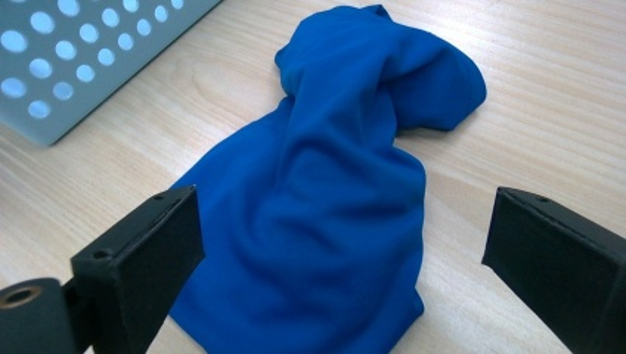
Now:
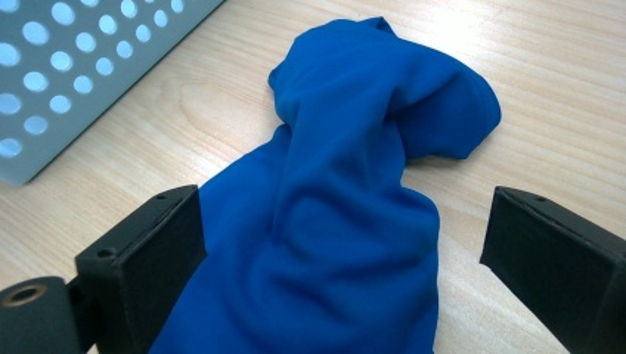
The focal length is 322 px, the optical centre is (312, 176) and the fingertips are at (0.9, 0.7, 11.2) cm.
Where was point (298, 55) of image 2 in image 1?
[303, 34]
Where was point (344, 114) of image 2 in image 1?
[342, 80]
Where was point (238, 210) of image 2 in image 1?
[244, 165]
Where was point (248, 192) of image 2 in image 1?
[254, 150]
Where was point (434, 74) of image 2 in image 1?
[423, 50]
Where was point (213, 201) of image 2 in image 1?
[220, 160]
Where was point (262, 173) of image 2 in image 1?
[266, 136]
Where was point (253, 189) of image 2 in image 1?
[258, 148]
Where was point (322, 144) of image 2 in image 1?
[322, 104]
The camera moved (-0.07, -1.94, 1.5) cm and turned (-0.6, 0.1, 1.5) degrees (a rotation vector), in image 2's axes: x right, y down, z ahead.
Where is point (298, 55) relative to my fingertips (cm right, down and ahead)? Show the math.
Match in image 1: (303, 34)
Lens distortion: small
Corrected for the turn = (303, 34) rotated by (0.6, -0.1, -1.5) degrees = (299, 30)
Shift in y = 30 − 55 = -25 px
Pixels from centre = 30 − 176 = -146 px
Depth = (focal length × move down − pixels from centre × move ahead) / shift = (322 × (-1.94) − (-146) × 1.5) / (-25) = (-624.68 − (-219)) / (-25) = -405.68 / (-25) = 16.2 cm
Right of the camera = (x − centre x) × depth / focal length = (298 − 312) × 16.2 / 322 = -0.7 cm
Down from the camera = (y − centre y) × depth / focal length = (55 − 176) × 16.2 / 322 = -6.1 cm
Offset = (right, down, depth) − fingertips = (-0.7, -6.1, 16.2) − (0.9, 0.7, 11.2) = (-1.6, -6.8, 5.0) cm
If I closed now, would that point be between the fingertips? no
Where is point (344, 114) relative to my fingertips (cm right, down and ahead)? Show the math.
Match in image 1: (342, 80)
Lens distortion: small
Corrected for the turn = (342, 80) rotated by (0.6, -0.1, -1.5) degrees = (339, 76)
Shift in y = 76 − 114 = -38 px
Pixels from centre = 76 − 176 = -100 px
Depth = (focal length × move down − pixels from centre × move ahead) / shift = (322 × (-1.94) − (-100) × 1.5) / (-38) = (-624.68 − (-150)) / (-38) = -474.68 / (-38) = 12.5 cm
Right of the camera = (x − centre x) × depth / focal length = (344 − 312) × 12.5 / 322 = 1.2 cm
Down from the camera = (y − centre y) × depth / focal length = (114 − 176) × 12.5 / 322 = -2.4 cm
Offset = (right, down, depth) − fingertips = (1.2, -2.4, 12.5) − (0.9, 0.7, 11.2) = (0.3, -3.1, 1.3) cm
If I closed now, would that point be between the fingertips? no
